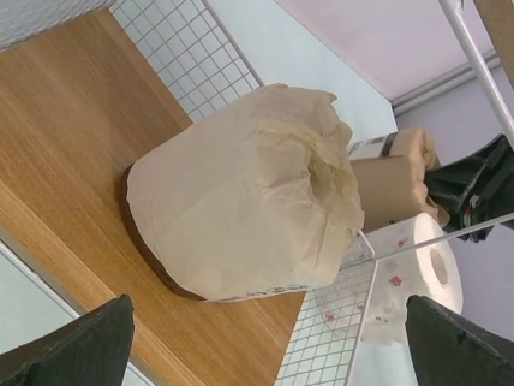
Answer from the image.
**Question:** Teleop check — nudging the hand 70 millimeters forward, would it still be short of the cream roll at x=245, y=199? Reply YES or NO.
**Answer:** YES.

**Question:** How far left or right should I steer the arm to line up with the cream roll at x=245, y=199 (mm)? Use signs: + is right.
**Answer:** -12

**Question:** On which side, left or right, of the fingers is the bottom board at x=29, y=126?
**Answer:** left

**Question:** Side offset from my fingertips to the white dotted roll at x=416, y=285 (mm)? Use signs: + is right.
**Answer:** 130

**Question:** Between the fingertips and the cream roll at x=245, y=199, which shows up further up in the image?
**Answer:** The cream roll at x=245, y=199.

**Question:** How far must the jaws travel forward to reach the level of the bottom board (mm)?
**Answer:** 144

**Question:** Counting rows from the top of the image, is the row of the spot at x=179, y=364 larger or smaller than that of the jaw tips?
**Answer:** Larger.

